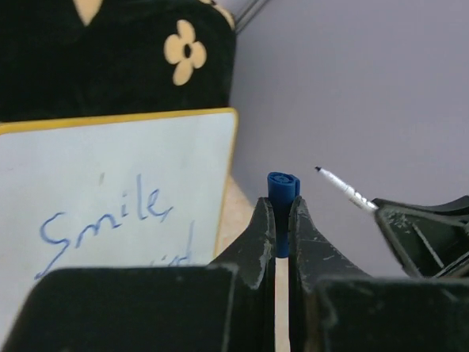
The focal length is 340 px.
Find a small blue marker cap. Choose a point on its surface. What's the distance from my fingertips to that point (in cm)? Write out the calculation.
Where the fingertips would meet: pixel (283, 206), depth ~ 14.9 cm
Small blue marker cap: pixel (284, 181), depth ~ 14.5 cm
Ahead = object depth - fingertip depth = 14.5 - 14.9 = -0.4 cm
Right of the fingertips ~ 0.0 cm
Down from the fingertips ~ -1.1 cm
Straight-line distance = sqrt(ahead**2 + right**2 + down**2) = sqrt((-0.4)**2 + 0.0**2 + (-1.1)**2) = 1.2 cm
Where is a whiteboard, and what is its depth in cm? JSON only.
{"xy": [94, 191], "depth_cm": 30.4}
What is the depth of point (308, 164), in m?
0.868
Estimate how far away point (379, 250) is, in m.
0.817
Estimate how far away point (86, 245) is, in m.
0.312
